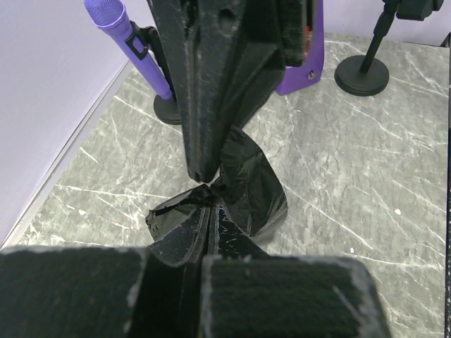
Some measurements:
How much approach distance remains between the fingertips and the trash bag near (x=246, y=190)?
Around 17 mm forward.
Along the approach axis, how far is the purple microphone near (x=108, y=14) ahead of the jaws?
That'd be 311 mm.
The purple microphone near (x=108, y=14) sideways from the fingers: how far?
Maybe 153 mm left.
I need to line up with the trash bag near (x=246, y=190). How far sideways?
Best guess: 19 mm right.
